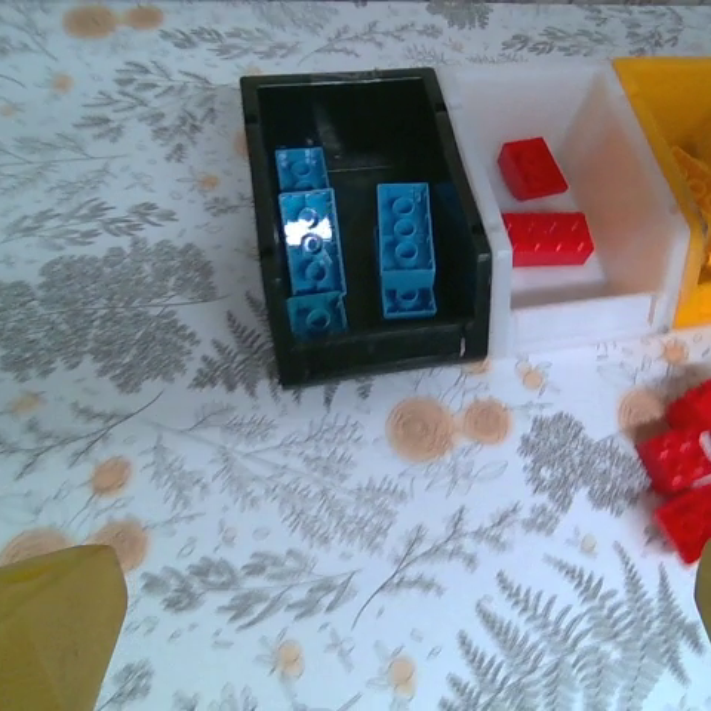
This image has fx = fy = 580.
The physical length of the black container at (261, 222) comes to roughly 18.2 centimetres.
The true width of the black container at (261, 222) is 12.0 centimetres.
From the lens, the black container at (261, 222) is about 29.8 centimetres away.
